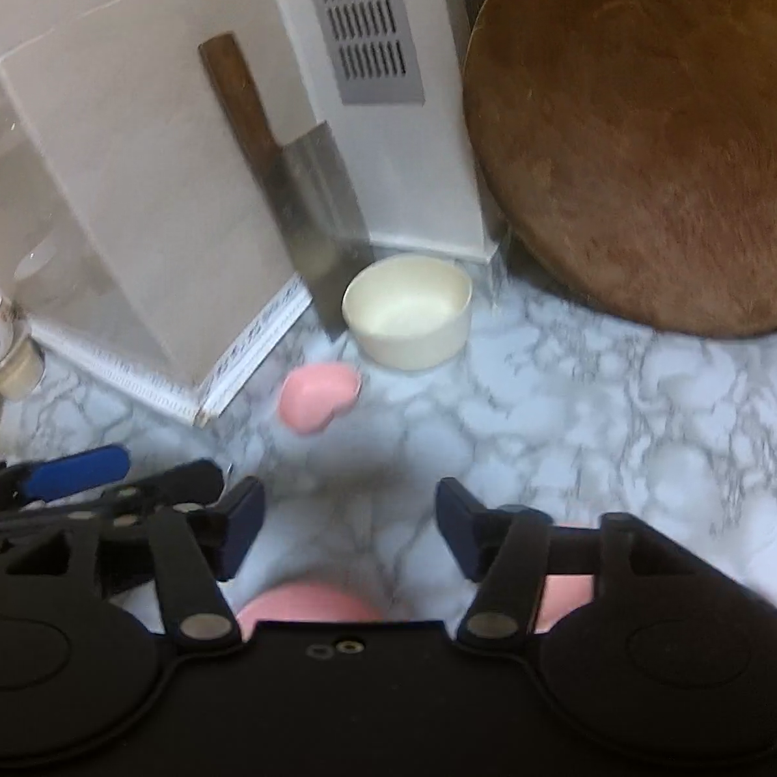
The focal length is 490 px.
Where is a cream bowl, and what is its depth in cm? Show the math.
Position in the image: (407, 308)
Endpoints: (342, 308), (470, 316)
Apparent size = √((470 − 342)² + (316 − 308)²) = 128 px
Physical size ≈ 11.4 cm
Distance from the camera = focal length × physical size / apparent size = 490 × 11.4 / 128 = 43.6 cm
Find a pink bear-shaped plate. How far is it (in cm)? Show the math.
Position in the image: (316, 393)
Endpoints: (281, 420), (350, 367)
Apparent size = √((350 − 281)² + (420 − 367)²) = 87 px
Physical size ≈ 7.6 cm
Distance from the camera = focal length × physical size / apparent size = 490 × 7.6 / 87 = 42.8 cm
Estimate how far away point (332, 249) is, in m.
0.45
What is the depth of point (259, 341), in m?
0.42
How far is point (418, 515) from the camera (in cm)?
34.3
